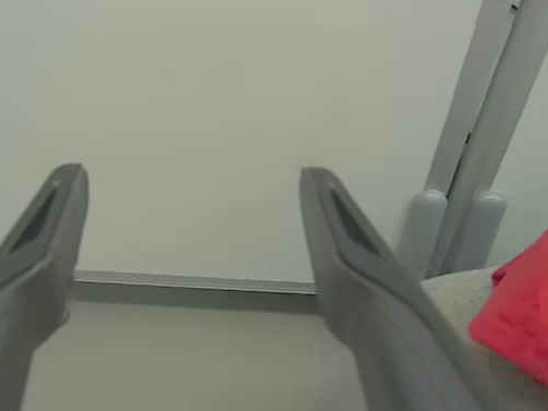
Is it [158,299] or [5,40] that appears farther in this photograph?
[158,299]

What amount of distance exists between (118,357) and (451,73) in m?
0.521

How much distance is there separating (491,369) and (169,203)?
40.4 centimetres

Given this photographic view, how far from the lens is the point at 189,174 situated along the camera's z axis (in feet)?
2.039

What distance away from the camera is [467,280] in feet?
1.344

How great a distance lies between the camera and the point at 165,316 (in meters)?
0.755

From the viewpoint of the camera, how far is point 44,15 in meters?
0.489

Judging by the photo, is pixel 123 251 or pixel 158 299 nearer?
pixel 123 251

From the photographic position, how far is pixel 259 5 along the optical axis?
20.22 inches

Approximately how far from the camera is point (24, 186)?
1.985 feet

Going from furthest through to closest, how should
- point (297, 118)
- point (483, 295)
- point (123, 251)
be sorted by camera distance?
point (123, 251), point (297, 118), point (483, 295)

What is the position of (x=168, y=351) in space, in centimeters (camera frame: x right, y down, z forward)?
(-13.9, 19.1, 71.2)

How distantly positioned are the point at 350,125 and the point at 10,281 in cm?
55.3

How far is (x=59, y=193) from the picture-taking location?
3.70 inches

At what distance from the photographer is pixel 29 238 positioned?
3.37 inches

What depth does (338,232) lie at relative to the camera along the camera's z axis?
9.3 centimetres

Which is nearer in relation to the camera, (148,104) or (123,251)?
(148,104)

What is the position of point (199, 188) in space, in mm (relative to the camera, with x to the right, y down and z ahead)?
(-88, -20, 634)

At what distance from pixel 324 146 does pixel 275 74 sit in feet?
0.349

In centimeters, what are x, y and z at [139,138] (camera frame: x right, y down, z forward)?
(-15.1, -7.4, 58.6)

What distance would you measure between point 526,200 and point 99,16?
1.753ft

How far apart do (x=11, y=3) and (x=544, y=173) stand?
618 mm

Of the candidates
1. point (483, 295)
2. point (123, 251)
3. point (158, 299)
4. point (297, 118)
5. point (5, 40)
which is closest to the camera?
point (483, 295)
